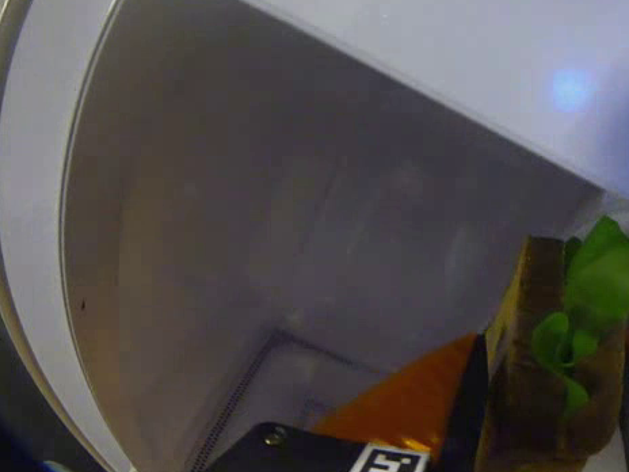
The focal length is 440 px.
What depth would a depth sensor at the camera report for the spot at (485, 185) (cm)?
22.1 centimeters
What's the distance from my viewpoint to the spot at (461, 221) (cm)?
23.4 centimeters
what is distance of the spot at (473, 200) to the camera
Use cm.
22.7 centimeters
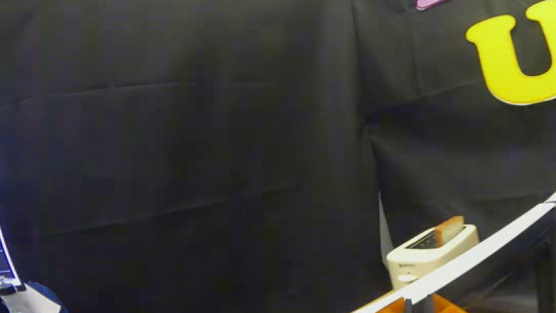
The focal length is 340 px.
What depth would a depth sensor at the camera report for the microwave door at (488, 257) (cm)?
21.7 centimeters
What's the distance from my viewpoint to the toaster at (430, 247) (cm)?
56.2 centimeters
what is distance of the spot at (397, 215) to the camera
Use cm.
115.8 centimeters
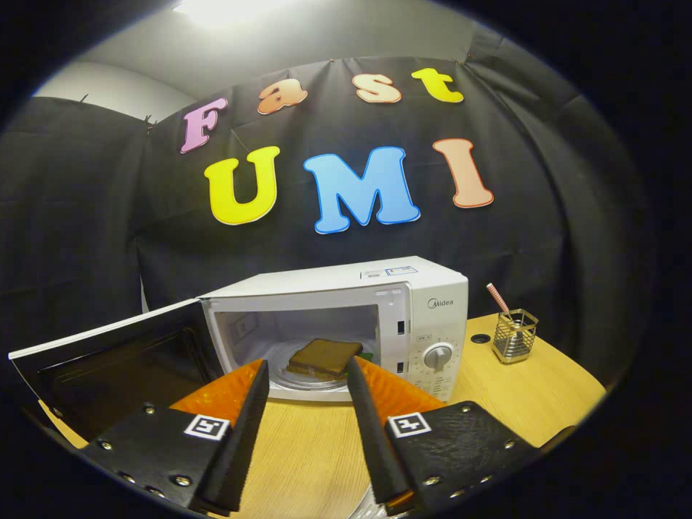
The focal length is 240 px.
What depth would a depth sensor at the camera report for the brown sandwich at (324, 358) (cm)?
39.0 centimeters
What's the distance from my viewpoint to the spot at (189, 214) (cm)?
79.7 centimeters
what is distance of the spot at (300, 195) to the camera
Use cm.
74.9 centimeters
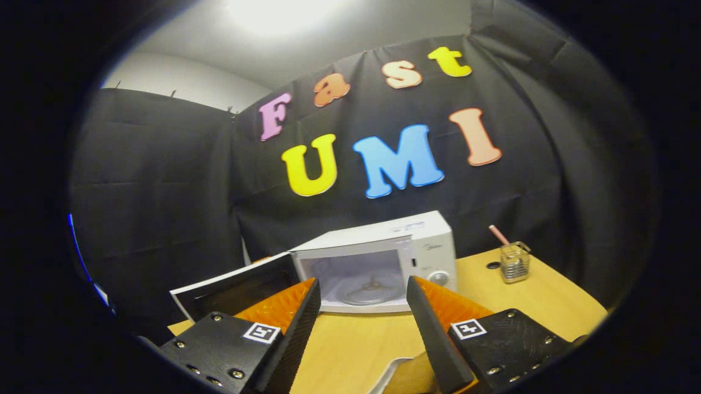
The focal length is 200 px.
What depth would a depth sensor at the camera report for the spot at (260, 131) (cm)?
115.5 centimeters
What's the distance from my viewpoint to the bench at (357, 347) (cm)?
31.0 centimeters
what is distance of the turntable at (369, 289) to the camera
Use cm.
52.9 centimeters
